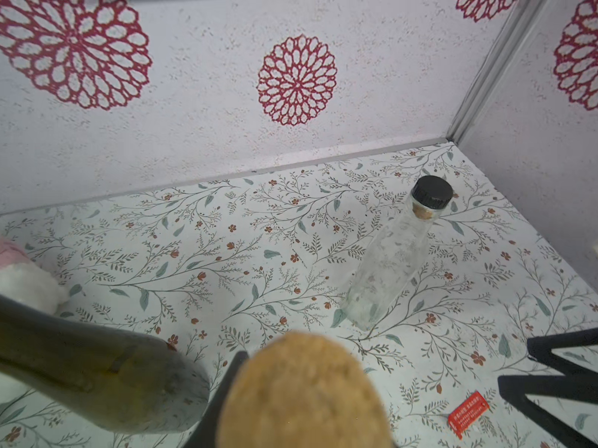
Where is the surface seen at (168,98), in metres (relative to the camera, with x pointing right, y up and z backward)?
(-0.249, 0.223, -0.465)

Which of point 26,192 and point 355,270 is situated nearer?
point 355,270

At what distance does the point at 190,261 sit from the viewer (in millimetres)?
464

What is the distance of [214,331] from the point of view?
396 mm

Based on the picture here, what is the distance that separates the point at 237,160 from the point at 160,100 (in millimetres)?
194

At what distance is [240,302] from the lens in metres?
0.424

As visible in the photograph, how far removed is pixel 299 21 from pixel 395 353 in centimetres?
54.3

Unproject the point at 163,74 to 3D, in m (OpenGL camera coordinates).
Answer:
(-0.240, 0.249, -0.435)

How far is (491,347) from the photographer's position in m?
0.398

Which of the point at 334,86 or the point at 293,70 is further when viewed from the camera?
the point at 334,86

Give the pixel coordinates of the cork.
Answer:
(300, 380)

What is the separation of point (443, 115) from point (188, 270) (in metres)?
0.731

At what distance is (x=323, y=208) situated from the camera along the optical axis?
0.542 meters

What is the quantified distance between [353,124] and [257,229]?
0.352 meters

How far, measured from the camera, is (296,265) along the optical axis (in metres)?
0.465

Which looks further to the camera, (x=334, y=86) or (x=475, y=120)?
(x=475, y=120)

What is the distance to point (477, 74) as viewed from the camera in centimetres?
61.7

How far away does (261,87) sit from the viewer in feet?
1.642
